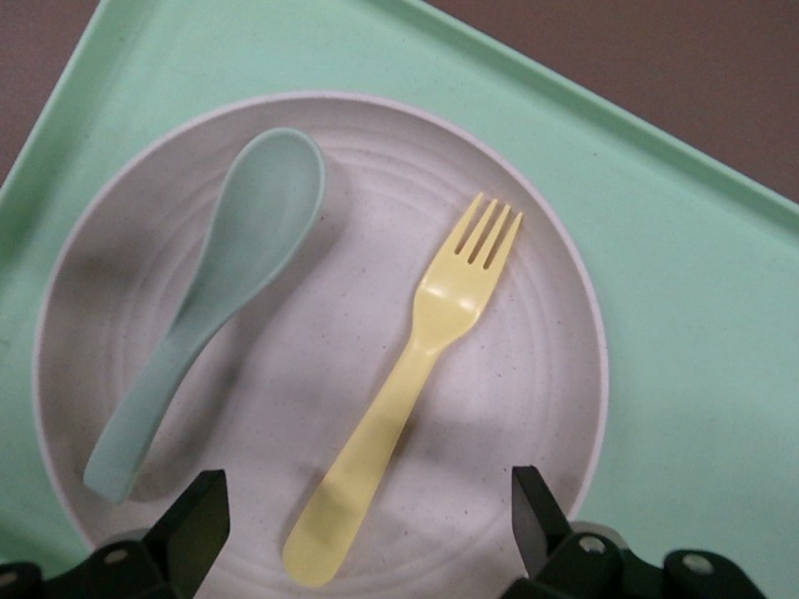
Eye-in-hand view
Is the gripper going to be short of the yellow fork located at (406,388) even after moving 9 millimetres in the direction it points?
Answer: yes
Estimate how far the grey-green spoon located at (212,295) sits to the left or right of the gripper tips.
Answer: 55 millimetres left
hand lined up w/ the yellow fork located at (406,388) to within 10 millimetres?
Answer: no
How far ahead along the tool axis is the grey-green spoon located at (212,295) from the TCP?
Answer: 12 millimetres
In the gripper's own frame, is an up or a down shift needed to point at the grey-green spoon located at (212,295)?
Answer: up
